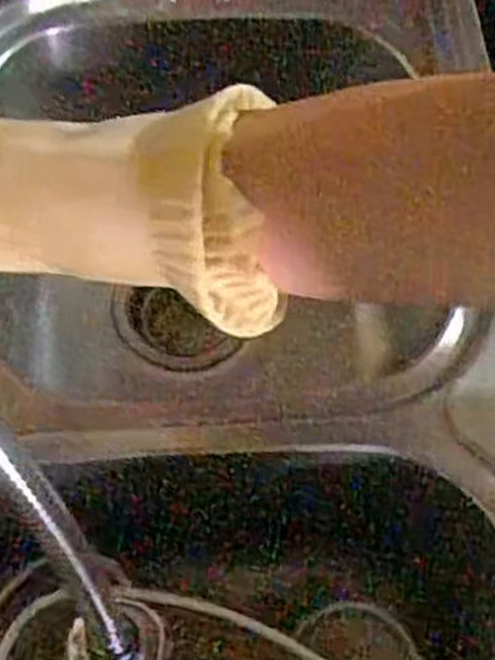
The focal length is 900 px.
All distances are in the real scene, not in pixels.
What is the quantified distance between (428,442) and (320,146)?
0.733 feet

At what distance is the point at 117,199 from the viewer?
1.121 feet

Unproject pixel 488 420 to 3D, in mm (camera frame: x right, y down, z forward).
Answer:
(134, 50, 505)

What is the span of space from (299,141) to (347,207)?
32 mm

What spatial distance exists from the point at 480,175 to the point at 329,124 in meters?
0.061

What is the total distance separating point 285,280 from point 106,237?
7.3 centimetres

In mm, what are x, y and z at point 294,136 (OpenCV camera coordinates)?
(18, -75, 347)

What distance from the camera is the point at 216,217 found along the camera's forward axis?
33.8 centimetres

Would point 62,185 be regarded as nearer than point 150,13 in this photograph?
Yes

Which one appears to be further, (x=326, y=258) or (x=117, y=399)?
(x=117, y=399)

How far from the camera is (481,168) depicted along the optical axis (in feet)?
1.079

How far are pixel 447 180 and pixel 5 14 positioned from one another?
14.33 inches

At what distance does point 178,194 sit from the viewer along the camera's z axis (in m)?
0.337

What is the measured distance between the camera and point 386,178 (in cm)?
34.0

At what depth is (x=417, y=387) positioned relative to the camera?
0.520m

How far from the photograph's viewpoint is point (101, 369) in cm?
52.8

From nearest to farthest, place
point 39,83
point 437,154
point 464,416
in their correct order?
point 437,154 < point 464,416 < point 39,83

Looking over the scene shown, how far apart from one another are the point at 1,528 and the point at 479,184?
33.7cm

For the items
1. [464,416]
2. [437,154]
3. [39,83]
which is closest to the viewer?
[437,154]

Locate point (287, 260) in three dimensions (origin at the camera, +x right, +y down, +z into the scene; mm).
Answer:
(16, -27, 351)

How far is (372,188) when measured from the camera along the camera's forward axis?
34.1 centimetres

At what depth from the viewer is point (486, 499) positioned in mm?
494

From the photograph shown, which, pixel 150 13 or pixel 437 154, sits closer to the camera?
pixel 437 154
